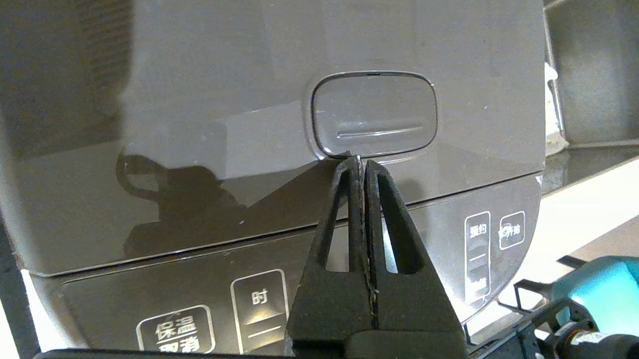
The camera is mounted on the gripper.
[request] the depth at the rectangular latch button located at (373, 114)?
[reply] The rectangular latch button located at (373, 114) appears at a camera distance of 14.0 centimeters.
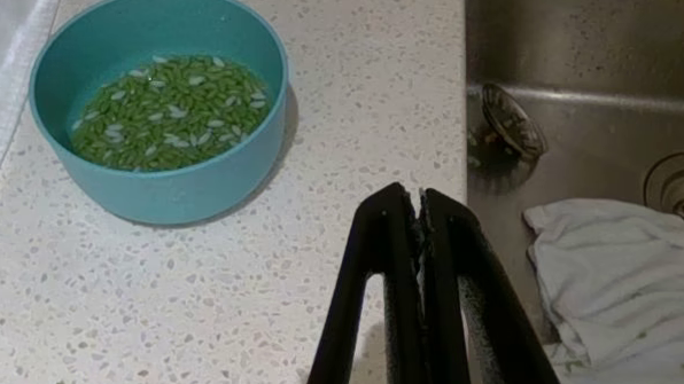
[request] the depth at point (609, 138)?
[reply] Point (609, 138) appears at a camera distance of 65.1 centimeters.
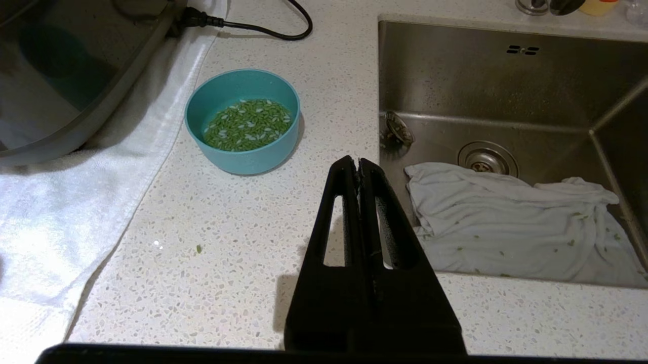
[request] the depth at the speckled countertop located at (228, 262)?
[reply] The speckled countertop located at (228, 262) appears at a camera distance of 30.3 centimeters.
